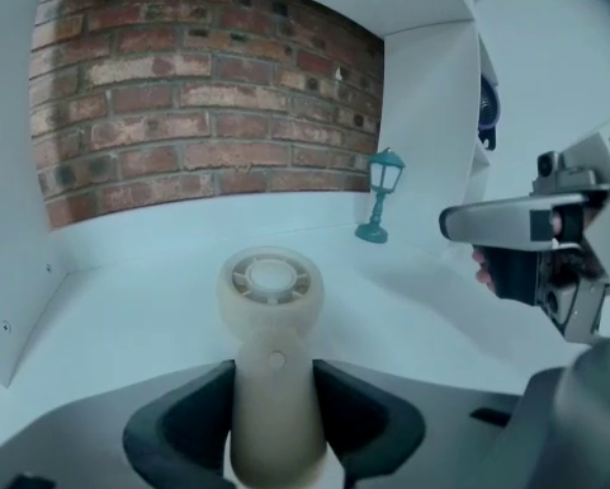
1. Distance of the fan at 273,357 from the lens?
0.084 m
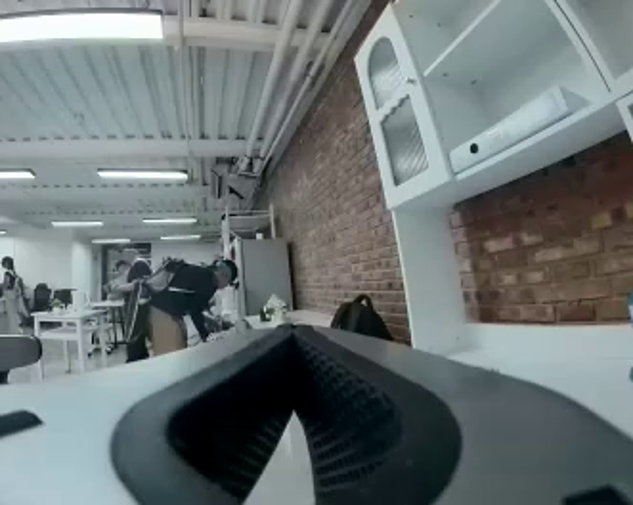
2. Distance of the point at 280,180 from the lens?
3.665 m
